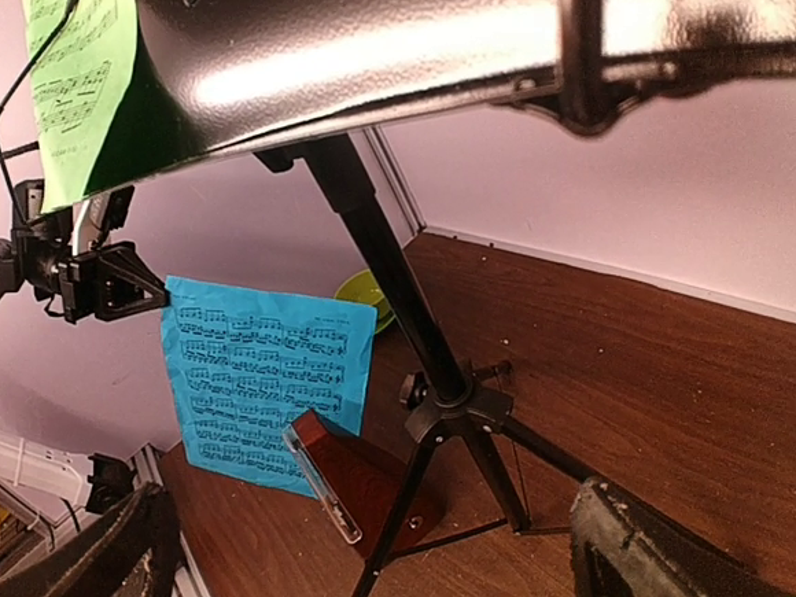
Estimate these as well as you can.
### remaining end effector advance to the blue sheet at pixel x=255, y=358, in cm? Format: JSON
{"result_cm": 29.8}

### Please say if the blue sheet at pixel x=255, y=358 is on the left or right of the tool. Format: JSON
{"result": "left"}

